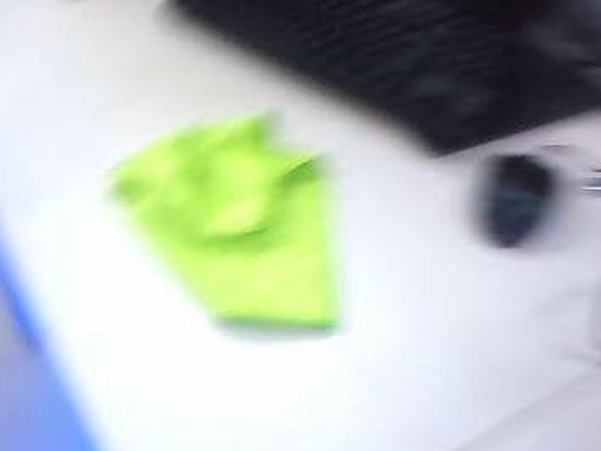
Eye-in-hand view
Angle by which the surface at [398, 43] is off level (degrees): 9
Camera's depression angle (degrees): 46
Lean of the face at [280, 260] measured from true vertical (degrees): 87
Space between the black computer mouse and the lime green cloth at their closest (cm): 12.2
